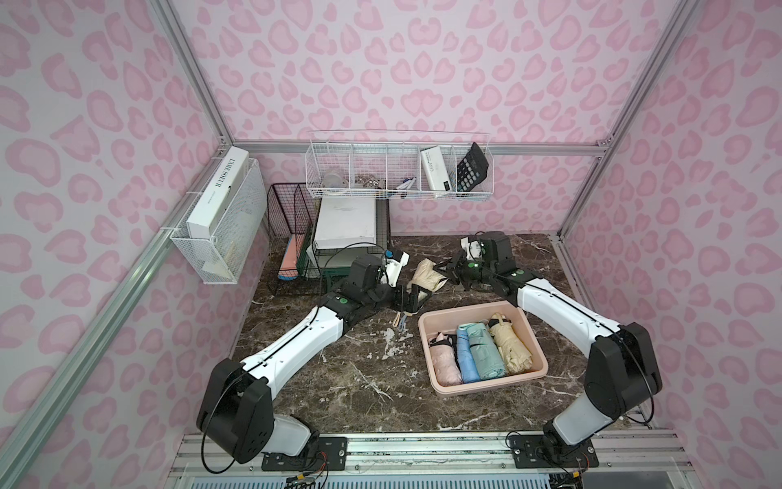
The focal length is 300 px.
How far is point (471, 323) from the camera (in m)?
0.90
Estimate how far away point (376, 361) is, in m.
0.91
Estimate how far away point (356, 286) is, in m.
0.63
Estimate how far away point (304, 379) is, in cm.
87.1
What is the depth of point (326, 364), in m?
0.90
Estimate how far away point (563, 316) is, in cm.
53.1
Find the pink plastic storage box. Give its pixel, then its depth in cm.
(475, 346), 82.3 cm
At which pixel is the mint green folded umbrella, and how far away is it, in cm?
(488, 362), 76.8 cm
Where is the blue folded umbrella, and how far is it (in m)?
(469, 373), 0.793 m
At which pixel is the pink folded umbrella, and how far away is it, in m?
(447, 366), 0.816 m
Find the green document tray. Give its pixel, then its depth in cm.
(342, 262), 63.3 cm
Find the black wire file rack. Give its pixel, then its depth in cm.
(302, 257), 107.8 cm
